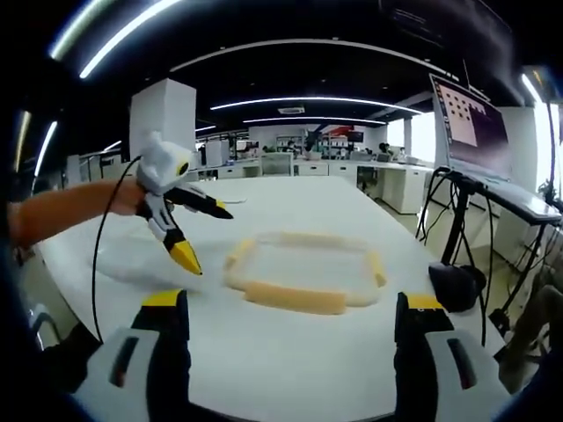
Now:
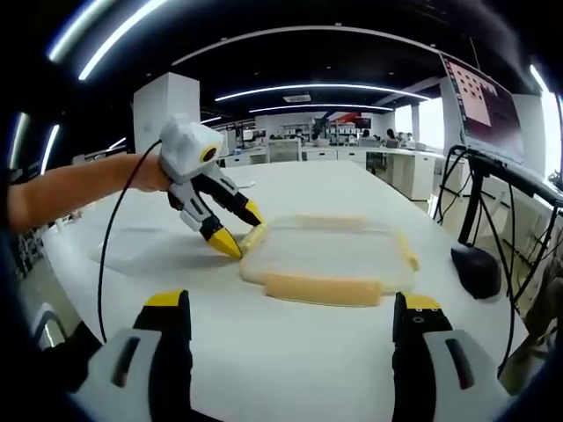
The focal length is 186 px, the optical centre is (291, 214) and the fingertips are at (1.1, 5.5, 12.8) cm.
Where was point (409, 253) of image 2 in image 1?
[377, 270]
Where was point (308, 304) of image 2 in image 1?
[284, 310]
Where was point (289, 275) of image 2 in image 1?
[270, 284]
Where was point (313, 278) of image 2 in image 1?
[293, 289]
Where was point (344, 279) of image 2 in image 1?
[320, 291]
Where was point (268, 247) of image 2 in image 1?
[253, 259]
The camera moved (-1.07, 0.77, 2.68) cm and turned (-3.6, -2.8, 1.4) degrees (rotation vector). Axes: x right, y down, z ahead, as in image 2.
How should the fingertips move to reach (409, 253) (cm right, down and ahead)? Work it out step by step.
In image 1: (377, 270)
Lens distortion: too large to triangulate
Estimated depth ≈ 20.5 cm
Right of the camera ≈ 15.4 cm
Down from the camera ≈ 5.1 cm
Offset = (right, down, depth) − fingertips = (15.4, 5.1, 20.5) − (1.1, 5.5, 12.8) = (14.3, -0.4, 7.7) cm
Would the fingertips close on that exact spot? no
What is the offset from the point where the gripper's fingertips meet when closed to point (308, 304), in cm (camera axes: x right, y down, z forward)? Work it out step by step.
In image 1: (284, 310)
Lens distortion: too large to triangulate
Estimated depth ≈ 15.9 cm
Right of the camera ≈ 1.5 cm
Down from the camera ≈ 8.4 cm
Offset = (right, down, depth) − fingertips = (1.5, 8.4, 15.9) − (1.1, 5.5, 12.8) = (0.4, 2.9, 3.1) cm
Would the fingertips close on that exact spot? no
